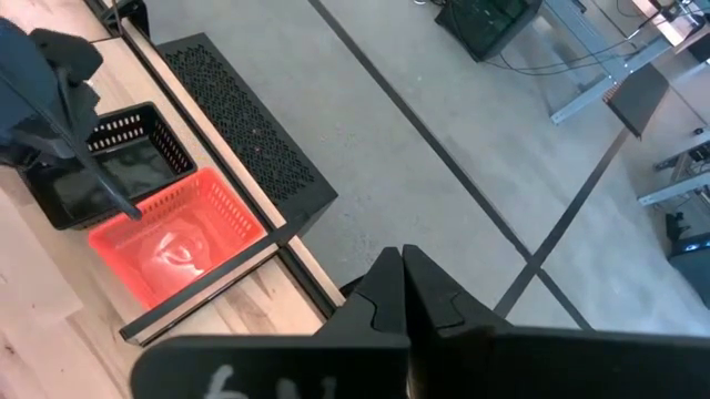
How far away does pixel (x=681, y=95) sit from the point where this was shot? Answer in a sentence. Answer: It's roughly 4.01 m from the lens.
the depth at the black basket near (x=127, y=155)? Tell me briefly. Answer: Maybe 0.48 m.
what's the real distance the black basket near (x=127, y=155) to pixel (x=681, y=95)
Tell me briefly. Answer: Around 5.40 m.
Which object lies further away from the lens, pixel (x=198, y=69) or pixel (x=162, y=246)? Answer in a sentence. Answer: I'd go with pixel (x=198, y=69).
How far does the camera sit from pixel (x=551, y=19)? Tell me briefly. Answer: Close to 2.50 m.
